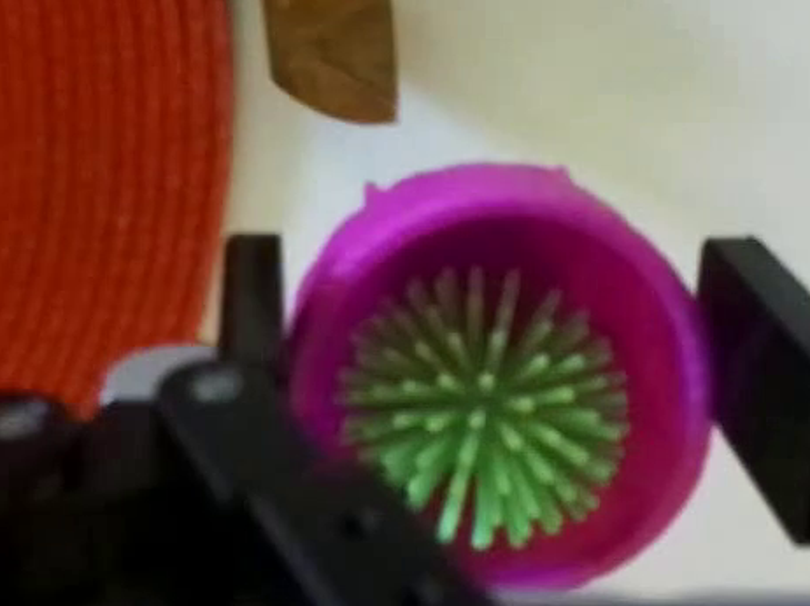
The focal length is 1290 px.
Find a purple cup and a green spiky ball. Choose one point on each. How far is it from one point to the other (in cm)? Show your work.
Purple cup: at (507, 219), depth ≈ 16.6 cm
Green spiky ball: at (483, 389), depth ≈ 17.2 cm
Gap in the image plane ≈ 2.3 cm
Depth gap = 17.2 − 16.6 = 0.6 cm
Total distance = √(gap in the image plane² + depth gap²) = √(2.3² + 0.6²) = 2.4 cm
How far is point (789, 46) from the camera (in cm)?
26.2
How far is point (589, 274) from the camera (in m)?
0.168
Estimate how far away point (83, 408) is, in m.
0.295
